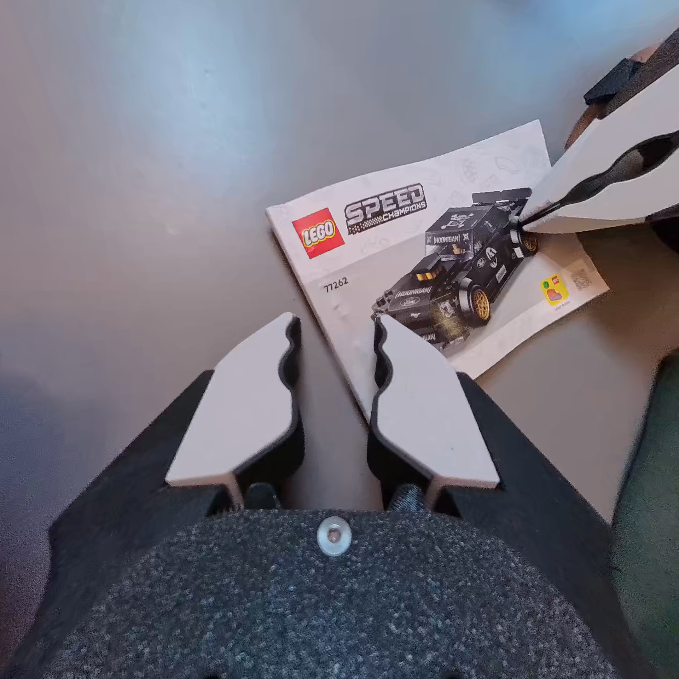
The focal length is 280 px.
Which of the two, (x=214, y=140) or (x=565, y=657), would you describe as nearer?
(x=565, y=657)

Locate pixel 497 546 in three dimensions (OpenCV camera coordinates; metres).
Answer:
(0.027, 0.035, 0.049)

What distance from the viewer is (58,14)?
4.97 inches

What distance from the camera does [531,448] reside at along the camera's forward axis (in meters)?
0.069

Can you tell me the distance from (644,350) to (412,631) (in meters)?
0.294

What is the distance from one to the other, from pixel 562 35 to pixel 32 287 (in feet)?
1.270

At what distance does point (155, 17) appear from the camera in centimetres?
13.8

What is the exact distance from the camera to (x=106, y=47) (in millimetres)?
131

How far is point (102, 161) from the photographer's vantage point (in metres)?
0.127

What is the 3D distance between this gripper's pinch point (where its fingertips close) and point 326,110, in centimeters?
12.2

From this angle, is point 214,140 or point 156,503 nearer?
point 156,503

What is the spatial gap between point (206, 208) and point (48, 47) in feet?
0.295

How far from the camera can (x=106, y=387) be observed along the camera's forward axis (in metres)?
0.121

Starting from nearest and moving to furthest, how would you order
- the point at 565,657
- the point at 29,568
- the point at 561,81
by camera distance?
the point at 565,657 → the point at 29,568 → the point at 561,81

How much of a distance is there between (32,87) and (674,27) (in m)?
0.514

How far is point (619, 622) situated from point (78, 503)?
0.156 metres

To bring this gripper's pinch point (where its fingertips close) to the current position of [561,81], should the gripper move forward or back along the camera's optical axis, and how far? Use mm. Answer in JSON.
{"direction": "forward", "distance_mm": 77}

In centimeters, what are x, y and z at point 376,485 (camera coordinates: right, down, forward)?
(2.0, 7.8, 15.2)

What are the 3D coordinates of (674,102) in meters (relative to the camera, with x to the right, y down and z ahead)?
(0.159, -0.113, 0.135)

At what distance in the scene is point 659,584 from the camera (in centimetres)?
17.3

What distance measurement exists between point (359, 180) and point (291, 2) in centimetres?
10.7

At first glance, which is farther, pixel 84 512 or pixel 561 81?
pixel 561 81

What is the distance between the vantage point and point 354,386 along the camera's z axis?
0.152m

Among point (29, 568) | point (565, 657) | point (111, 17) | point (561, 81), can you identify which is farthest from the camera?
point (561, 81)

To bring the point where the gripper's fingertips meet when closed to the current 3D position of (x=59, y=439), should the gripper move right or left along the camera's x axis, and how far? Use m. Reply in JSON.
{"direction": "left", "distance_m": 0.111}

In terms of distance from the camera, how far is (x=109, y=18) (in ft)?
0.434

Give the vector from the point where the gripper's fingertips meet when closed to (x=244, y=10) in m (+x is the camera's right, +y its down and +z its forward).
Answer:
(-0.050, -0.165, 0.008)
